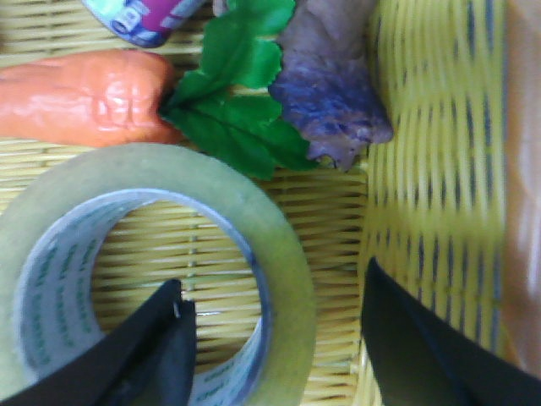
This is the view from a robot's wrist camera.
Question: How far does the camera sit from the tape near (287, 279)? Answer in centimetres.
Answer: That's 13.1 cm.

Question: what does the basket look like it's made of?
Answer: woven wicker or bamboo

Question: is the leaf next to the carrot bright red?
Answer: no, it's green

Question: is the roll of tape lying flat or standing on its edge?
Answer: lying flat

